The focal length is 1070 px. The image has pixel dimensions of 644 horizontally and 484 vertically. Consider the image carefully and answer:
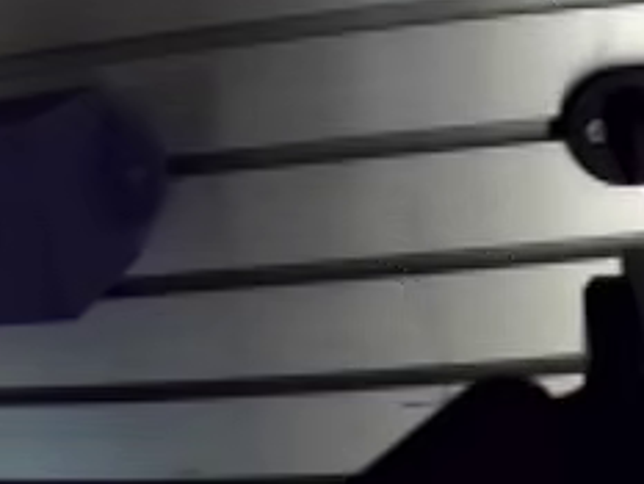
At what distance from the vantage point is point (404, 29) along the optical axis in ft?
1.299

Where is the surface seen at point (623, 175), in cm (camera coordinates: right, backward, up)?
(11.3, -38.8, 2.5)

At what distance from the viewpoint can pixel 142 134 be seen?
0.428 metres

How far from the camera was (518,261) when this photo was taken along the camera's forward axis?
1.382 ft

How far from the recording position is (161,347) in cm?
46.1

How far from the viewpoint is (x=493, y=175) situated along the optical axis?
40.8 centimetres

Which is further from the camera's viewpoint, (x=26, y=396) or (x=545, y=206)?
(x=26, y=396)

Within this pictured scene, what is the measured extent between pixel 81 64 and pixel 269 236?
0.105 m

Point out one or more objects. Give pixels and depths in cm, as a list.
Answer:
- blue block (6, 214): 37.4 cm

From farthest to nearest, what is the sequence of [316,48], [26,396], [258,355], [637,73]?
[26,396] → [258,355] → [316,48] → [637,73]

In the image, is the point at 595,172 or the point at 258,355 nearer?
the point at 595,172

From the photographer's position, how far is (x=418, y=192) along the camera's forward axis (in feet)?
1.366

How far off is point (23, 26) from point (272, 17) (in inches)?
4.27

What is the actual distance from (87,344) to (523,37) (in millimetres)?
233

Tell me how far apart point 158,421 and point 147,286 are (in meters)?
0.064

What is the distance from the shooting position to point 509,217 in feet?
1.352

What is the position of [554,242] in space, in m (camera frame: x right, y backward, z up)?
(0.093, -0.417, 0.000)

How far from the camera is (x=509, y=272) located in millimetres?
420
